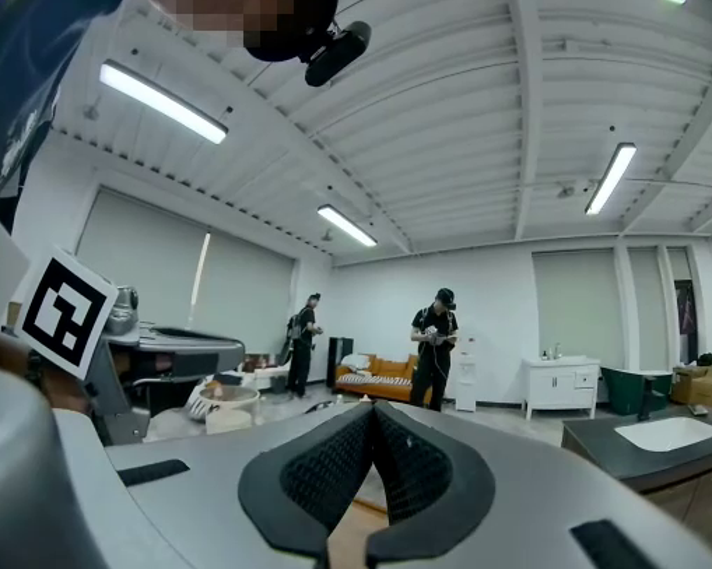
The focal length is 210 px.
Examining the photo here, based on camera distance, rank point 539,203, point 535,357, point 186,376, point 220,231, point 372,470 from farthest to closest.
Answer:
point 220,231 > point 535,357 > point 539,203 > point 372,470 > point 186,376

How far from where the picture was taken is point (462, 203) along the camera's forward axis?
2.496m

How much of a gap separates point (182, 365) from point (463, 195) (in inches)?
114.00

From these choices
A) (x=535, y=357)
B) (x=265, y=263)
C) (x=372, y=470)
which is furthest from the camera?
(x=265, y=263)

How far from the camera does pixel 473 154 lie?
5.637ft

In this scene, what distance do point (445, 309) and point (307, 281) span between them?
2.915 m

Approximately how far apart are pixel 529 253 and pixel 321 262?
3934 millimetres

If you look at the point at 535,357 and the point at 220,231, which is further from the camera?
the point at 220,231

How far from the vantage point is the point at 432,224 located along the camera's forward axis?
3124 millimetres

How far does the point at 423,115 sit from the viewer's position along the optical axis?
56.55 inches

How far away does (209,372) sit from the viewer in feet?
0.504

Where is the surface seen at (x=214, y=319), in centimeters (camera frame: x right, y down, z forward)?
(-218.7, 50.6, 295.4)

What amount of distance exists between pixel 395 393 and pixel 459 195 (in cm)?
288.4

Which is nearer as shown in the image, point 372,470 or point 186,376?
point 186,376

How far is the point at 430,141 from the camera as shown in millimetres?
1693

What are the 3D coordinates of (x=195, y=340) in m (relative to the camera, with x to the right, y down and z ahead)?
(-0.139, 0.045, 0.156)

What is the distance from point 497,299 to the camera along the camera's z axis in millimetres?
2887

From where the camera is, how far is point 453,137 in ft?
5.218

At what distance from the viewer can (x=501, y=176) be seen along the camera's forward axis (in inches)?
74.79

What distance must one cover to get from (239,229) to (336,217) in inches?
69.95

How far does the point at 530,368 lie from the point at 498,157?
2.535m

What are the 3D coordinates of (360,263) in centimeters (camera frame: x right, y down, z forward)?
(8.9, -45.2, 453.6)
